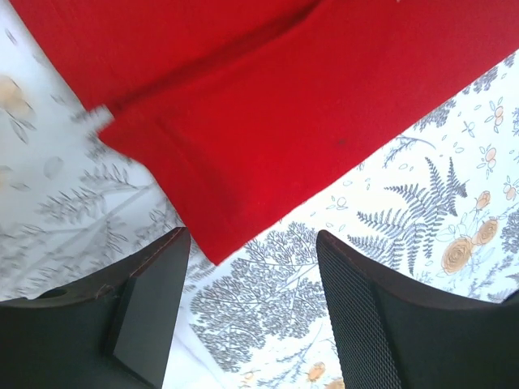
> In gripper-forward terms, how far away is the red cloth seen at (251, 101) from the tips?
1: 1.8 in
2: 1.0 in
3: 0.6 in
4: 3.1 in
4
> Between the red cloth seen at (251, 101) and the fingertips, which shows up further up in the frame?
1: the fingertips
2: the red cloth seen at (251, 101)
2
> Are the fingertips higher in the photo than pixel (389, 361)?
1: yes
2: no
1
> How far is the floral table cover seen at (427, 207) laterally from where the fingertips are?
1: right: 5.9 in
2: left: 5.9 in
1
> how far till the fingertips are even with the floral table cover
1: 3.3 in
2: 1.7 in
1
